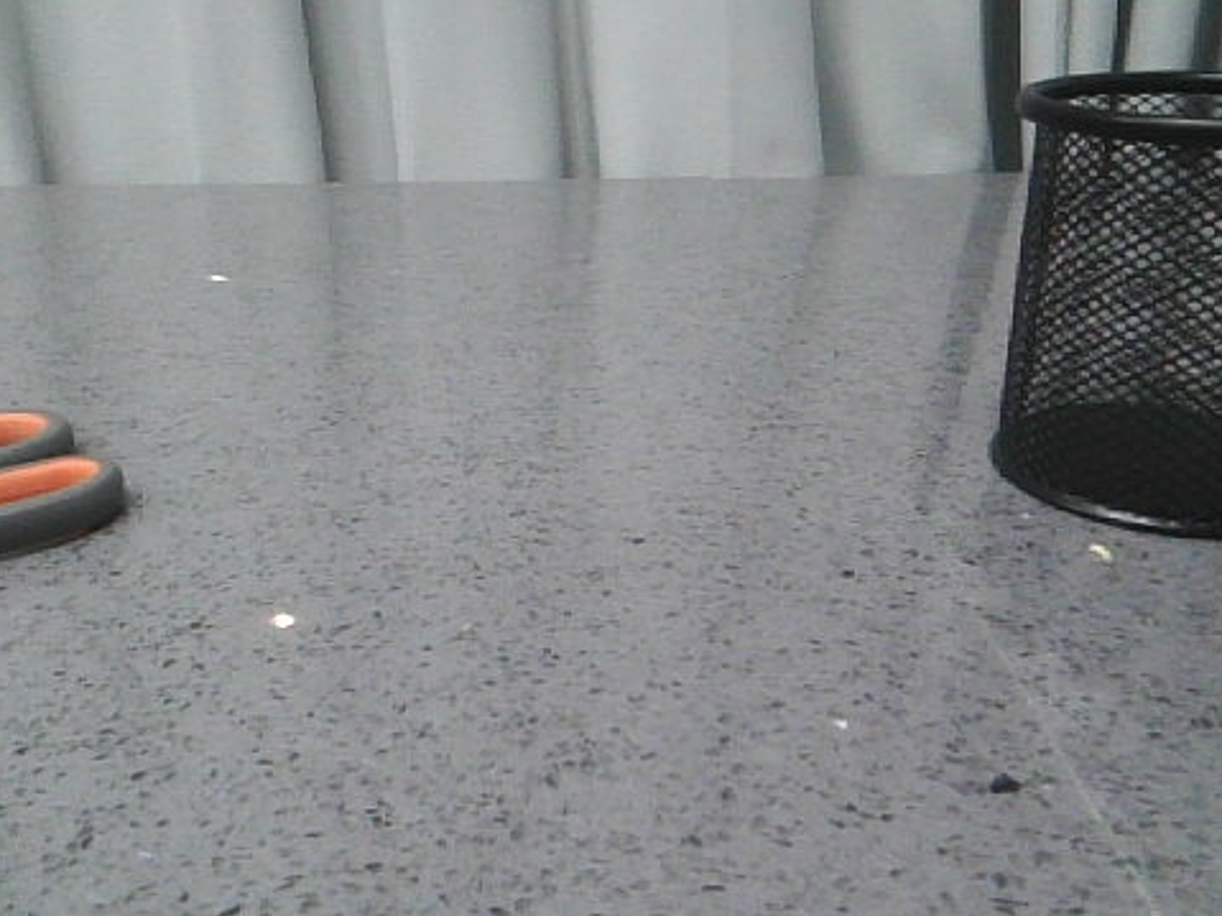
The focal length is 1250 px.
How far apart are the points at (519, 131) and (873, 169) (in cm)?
21.4
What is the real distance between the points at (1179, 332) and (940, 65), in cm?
49.0
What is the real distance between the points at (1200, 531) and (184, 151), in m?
0.616
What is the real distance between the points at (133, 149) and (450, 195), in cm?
19.2
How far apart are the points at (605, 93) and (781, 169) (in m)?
0.107
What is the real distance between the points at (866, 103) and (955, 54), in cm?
5.5
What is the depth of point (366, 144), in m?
0.739
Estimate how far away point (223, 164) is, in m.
0.700
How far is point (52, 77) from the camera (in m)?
0.726
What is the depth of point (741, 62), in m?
0.675
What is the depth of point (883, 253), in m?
0.764
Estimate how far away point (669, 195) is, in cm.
71.2
